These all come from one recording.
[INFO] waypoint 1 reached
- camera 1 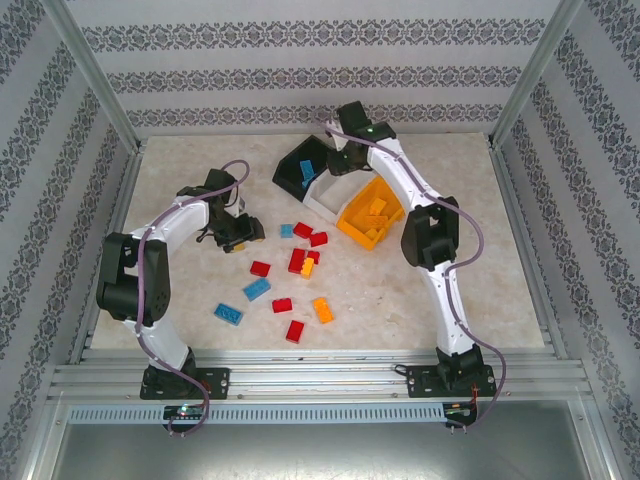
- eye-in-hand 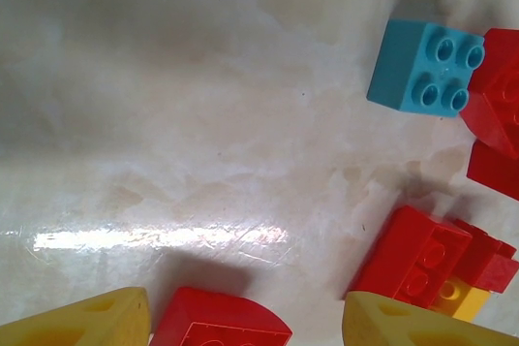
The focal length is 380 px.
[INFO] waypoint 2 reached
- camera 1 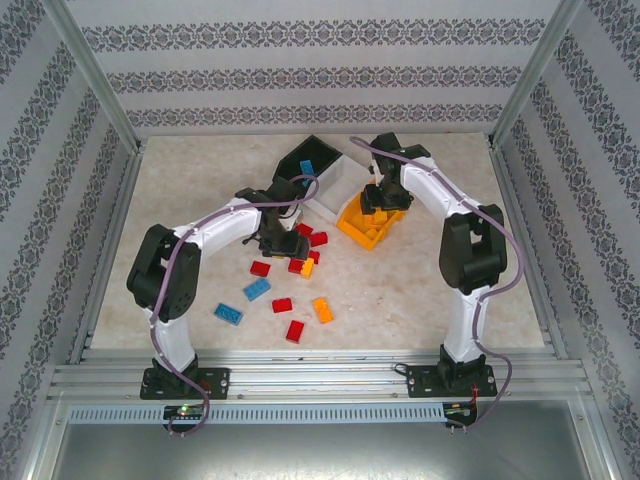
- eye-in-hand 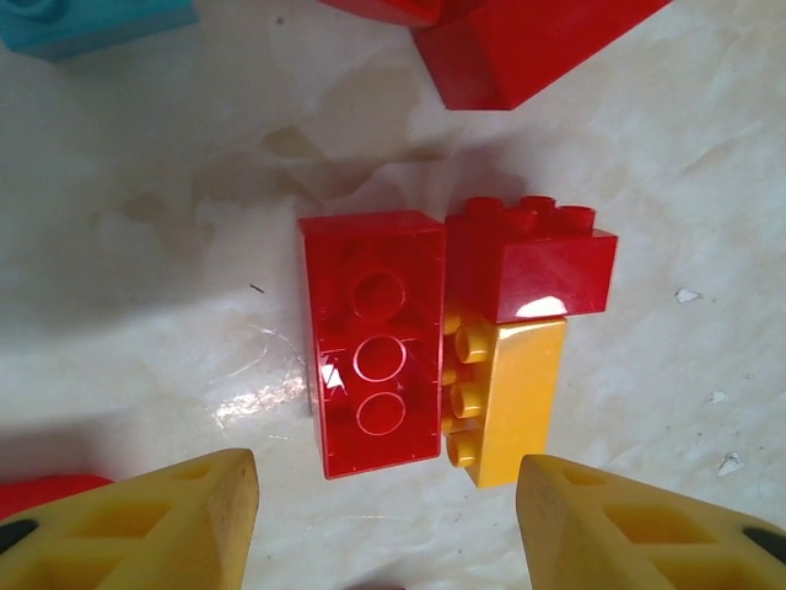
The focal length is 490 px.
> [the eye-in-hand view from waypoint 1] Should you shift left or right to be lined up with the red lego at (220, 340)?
left
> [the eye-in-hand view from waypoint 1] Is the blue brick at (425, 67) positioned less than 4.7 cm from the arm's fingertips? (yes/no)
No.
